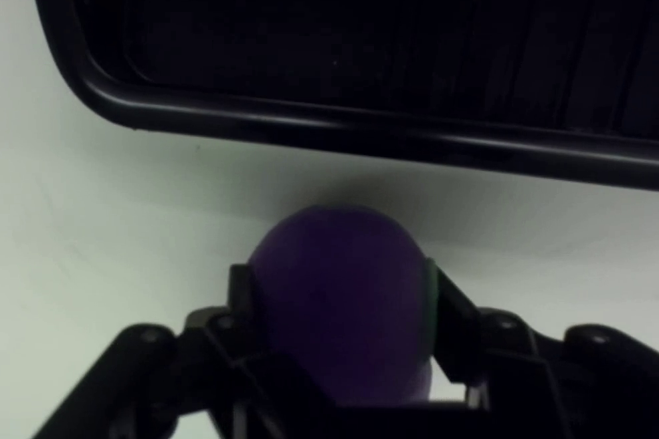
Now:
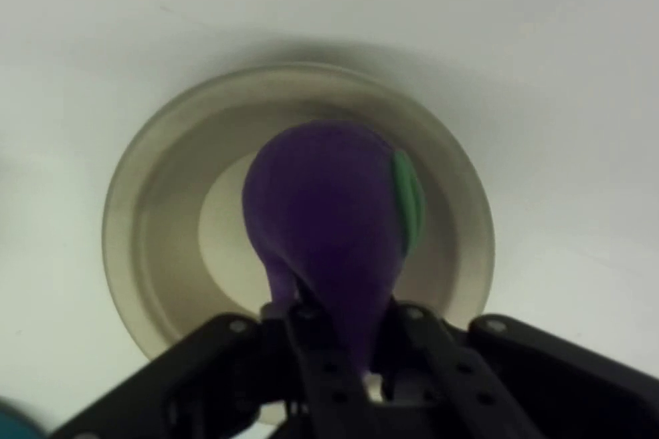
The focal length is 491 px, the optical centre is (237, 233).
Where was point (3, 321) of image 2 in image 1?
out of view
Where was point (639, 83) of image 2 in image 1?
out of view
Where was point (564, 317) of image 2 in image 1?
out of view
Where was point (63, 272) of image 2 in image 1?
out of view
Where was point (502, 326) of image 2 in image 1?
on the gripper
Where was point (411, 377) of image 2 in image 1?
on the gripper
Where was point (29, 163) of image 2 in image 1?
out of view
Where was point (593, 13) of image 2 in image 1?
out of view
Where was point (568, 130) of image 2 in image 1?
out of view
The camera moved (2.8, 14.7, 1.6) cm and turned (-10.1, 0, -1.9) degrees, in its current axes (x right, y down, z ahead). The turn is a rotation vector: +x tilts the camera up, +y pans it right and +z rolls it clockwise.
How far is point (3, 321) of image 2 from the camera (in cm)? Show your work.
Same point in image 1: out of view, so can't triangulate
Depth by eye ≈ 28.4 cm
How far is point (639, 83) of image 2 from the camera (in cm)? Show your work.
Same point in image 1: out of view, so can't triangulate
Depth by eye ≈ 19.0 cm
